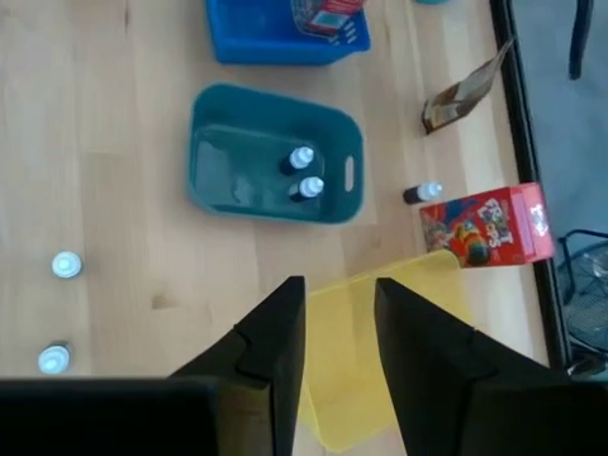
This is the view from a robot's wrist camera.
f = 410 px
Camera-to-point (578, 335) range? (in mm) about 1520 millimeters
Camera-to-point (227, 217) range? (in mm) about 376 millimeters
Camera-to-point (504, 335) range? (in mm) about 503 millimeters
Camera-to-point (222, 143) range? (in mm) about 379 millimeters
